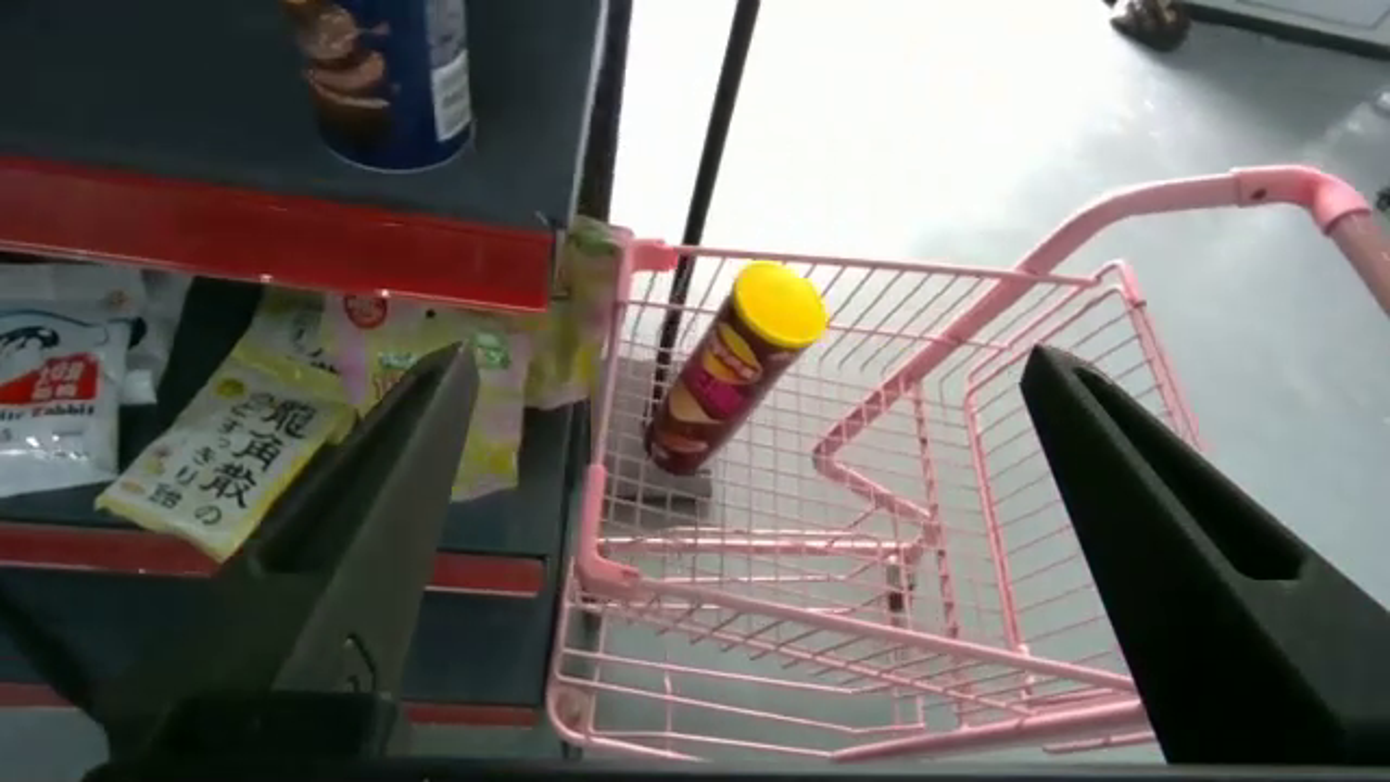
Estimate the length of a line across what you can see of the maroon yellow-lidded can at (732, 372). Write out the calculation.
True span ≈ 6.2 cm
Edge pixels: (694, 349), (766, 393)
Span in pixels = √((766 − 694)² + (393 − 349)²) = 84 px
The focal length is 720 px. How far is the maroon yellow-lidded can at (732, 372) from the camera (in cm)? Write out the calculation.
Depth = focal length × true span ÷ span in pixels = 720 × 6.2 ÷ 84 = 53.1 cm
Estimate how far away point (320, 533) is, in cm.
8.3
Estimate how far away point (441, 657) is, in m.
0.968
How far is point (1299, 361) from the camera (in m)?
1.922
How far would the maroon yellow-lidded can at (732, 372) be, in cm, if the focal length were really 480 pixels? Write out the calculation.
Depth = focal length × true span ÷ span in pixels = 480 × 6.2 ÷ 84 = 35.4 cm
